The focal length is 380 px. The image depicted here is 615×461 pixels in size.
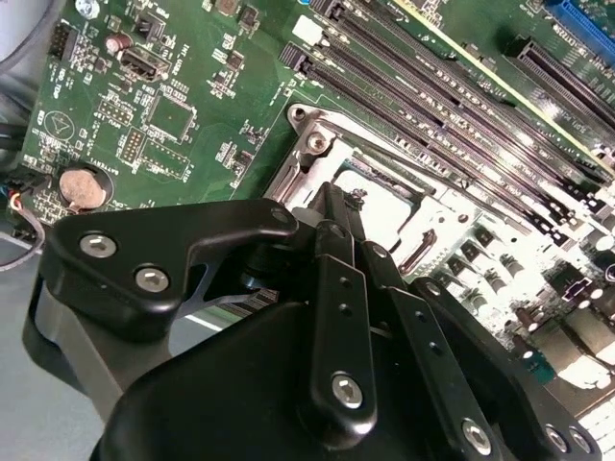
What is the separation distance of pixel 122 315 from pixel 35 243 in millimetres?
144

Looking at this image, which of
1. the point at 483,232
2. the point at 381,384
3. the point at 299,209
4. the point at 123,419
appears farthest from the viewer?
the point at 483,232

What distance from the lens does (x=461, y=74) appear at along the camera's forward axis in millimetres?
148

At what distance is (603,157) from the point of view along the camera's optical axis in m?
0.171

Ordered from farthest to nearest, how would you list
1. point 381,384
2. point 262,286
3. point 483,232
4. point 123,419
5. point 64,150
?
point 483,232
point 64,150
point 262,286
point 381,384
point 123,419

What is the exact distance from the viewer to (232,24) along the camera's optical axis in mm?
144

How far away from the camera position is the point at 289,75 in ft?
0.503

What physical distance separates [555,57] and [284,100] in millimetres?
111

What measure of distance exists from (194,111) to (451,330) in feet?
0.423

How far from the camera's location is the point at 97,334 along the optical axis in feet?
0.221

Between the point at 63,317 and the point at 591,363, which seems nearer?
the point at 63,317

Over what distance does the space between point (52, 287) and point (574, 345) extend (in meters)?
0.236

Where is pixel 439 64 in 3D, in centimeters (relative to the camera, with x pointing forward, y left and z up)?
(14.8, -5.2, 6.4)

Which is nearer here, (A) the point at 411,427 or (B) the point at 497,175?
(A) the point at 411,427

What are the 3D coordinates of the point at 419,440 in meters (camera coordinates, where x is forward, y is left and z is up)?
(0.067, -0.020, -0.038)

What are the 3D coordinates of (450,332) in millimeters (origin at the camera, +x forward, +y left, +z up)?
(105, -40, -29)

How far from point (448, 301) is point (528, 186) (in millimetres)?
94

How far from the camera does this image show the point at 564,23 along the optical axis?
0.471ft

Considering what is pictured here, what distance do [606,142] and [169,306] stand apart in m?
0.192

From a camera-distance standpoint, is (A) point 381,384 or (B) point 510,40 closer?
(A) point 381,384

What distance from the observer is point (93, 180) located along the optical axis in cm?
16.7

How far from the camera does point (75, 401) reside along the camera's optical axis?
142 millimetres

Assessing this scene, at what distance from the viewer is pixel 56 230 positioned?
2.77 inches
